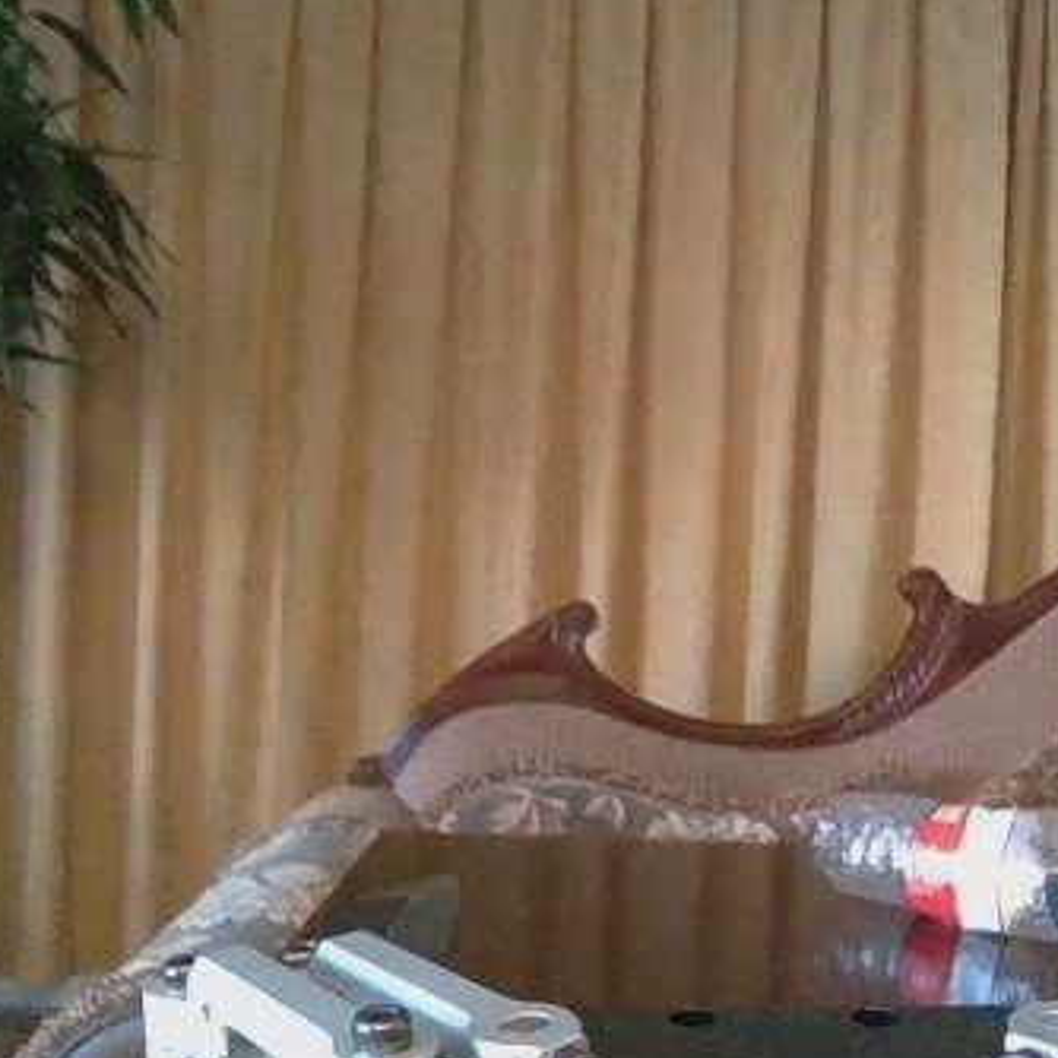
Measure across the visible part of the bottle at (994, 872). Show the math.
Physical span ~ 6.3 cm
Opposite edges: (989, 929), (1000, 809)
Apparent span = sqrt((1000 - 989)**2 + (929 - 809)**2) = 121 px
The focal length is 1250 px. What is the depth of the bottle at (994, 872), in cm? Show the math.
Depth = focal length * physical span / apparent span = 1250 * 6.3 / 121 = 65.1 cm
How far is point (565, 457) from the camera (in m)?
2.487
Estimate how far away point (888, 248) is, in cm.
250.8
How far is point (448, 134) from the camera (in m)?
2.441
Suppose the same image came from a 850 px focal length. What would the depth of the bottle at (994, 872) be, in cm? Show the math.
Depth = focal length * physical span / apparent span = 850 * 6.3 / 121 = 44.3 cm
